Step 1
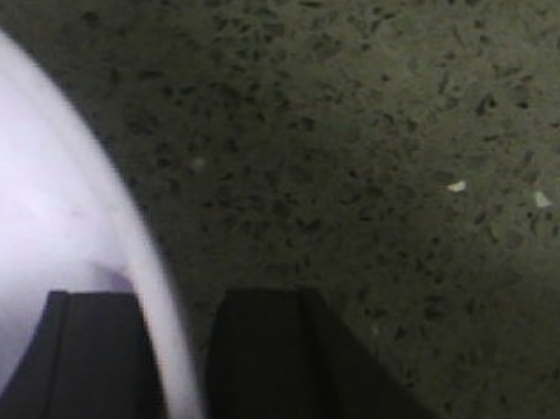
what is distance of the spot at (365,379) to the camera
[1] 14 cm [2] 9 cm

2

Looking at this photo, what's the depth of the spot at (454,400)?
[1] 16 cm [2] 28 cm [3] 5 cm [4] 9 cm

1

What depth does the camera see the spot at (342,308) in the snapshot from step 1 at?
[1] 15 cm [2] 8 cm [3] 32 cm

1

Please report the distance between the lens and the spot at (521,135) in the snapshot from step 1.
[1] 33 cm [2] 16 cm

2

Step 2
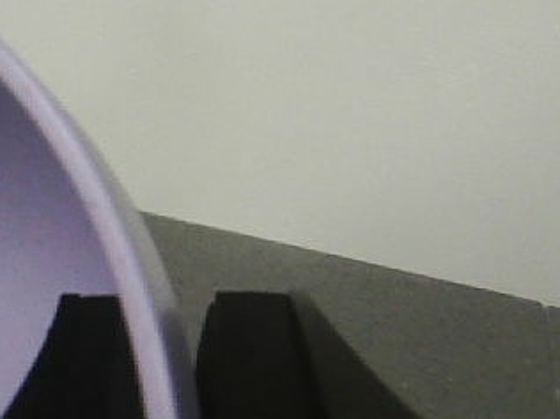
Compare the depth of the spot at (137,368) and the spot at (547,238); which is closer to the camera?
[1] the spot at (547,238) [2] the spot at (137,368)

2

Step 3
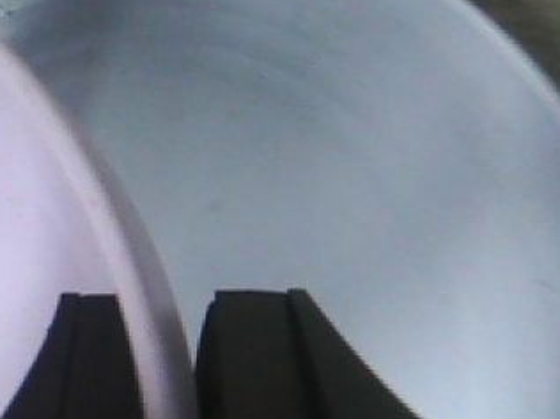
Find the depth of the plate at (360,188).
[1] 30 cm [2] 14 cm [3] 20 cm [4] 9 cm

3

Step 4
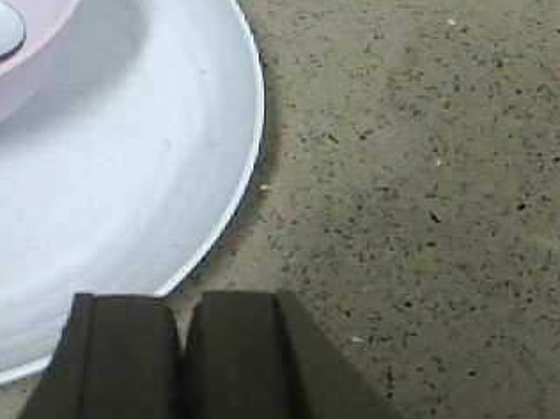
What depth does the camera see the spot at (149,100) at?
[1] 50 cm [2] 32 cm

2

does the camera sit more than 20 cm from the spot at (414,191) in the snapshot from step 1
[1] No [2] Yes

1

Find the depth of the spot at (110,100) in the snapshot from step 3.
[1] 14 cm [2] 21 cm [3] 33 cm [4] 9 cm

2

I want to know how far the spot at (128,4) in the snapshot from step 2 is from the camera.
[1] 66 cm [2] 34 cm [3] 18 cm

1

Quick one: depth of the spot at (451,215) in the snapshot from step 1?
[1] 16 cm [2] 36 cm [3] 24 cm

1

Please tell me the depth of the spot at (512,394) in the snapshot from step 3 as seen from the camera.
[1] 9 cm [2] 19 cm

2

